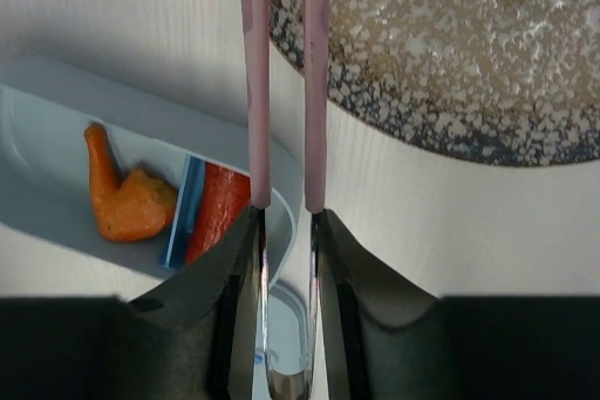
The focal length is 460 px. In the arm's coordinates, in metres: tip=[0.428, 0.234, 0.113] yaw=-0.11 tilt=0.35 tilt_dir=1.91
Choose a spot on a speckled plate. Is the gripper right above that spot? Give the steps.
Speckled plate: at (530, 66)
Going straight down, the gripper lands at: (320, 93)
Gap right in the image ≈ 0.094 m
Gap up in the image ≈ 0.019 m
Image right, in the arm's axes = (cos(yaw), sin(yaw)) = (cos(-0.11), sin(-0.11)) = (0.994, -0.110)
Image up, in the arm's axes = (-sin(yaw), cos(yaw)) = (0.110, 0.994)
Move = gap right × image right + gap up × image up = 0.094 × (0.994, -0.110) + 0.019 × (0.110, 0.994) = (0.096, 0.009) m
Target = tip + move = (0.428, 0.234) + (0.096, 0.009) = (0.524, 0.243) m
Distance to move = √(0.096² + 0.009²) = 0.096 m
Lined up (within 0.02 m)? 0.096 ≥ 0.02, so no
